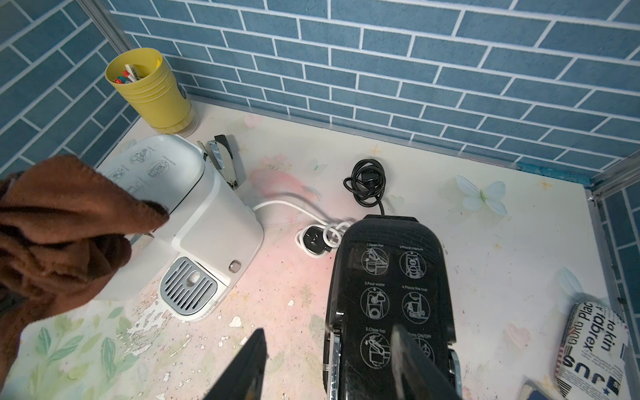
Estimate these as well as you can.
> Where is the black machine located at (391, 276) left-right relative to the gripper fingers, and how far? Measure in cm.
right 5.7 cm
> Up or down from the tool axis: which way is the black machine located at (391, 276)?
down
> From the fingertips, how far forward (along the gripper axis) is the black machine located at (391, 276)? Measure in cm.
8.4 cm
